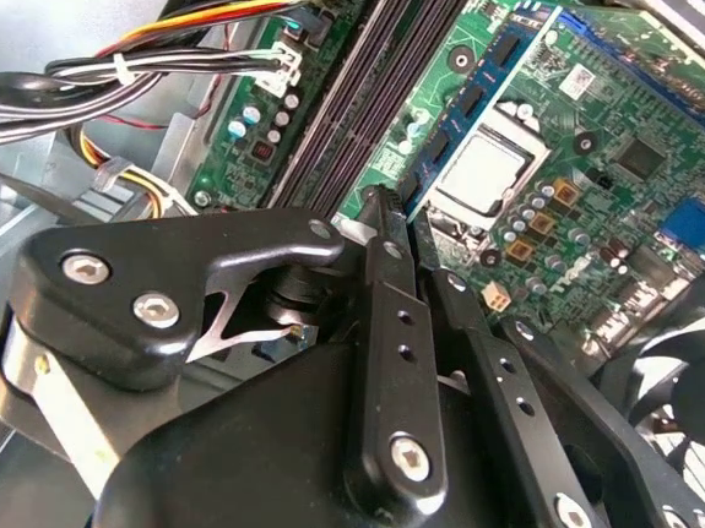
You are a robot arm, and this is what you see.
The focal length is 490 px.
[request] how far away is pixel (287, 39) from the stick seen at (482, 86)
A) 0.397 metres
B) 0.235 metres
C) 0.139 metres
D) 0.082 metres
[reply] D)
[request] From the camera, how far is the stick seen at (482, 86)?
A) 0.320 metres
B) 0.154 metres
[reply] B)
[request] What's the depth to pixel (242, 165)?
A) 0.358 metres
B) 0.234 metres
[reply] B)
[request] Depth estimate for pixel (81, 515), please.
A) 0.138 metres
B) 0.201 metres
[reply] B)
